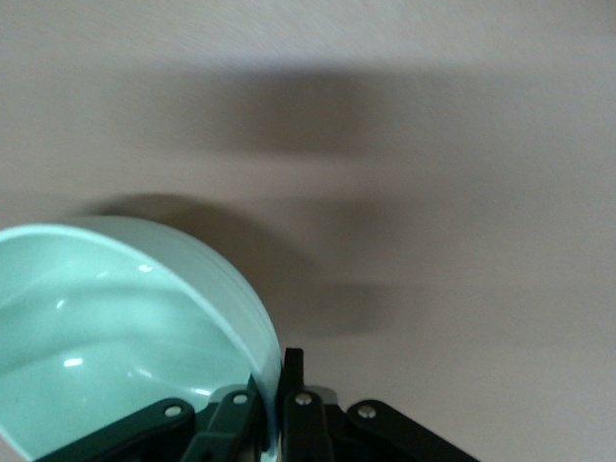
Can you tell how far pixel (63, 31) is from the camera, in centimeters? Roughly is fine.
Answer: 14 cm.
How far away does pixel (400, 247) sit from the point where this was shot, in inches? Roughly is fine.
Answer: 7 in.
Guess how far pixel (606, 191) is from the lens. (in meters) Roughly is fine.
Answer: 0.16 m.
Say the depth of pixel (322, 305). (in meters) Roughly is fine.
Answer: 0.19 m.
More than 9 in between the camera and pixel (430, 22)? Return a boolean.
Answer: False
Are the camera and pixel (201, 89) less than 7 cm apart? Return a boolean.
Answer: False
